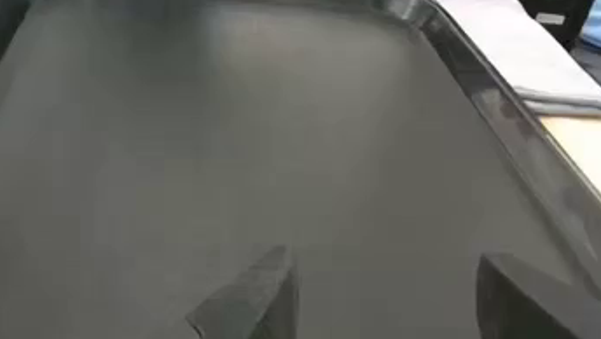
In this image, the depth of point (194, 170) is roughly 27.2 cm.
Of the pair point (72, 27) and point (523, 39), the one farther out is point (523, 39).
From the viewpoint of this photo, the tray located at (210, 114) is 30.4 cm away.
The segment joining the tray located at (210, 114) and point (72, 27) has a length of 11.4 cm.
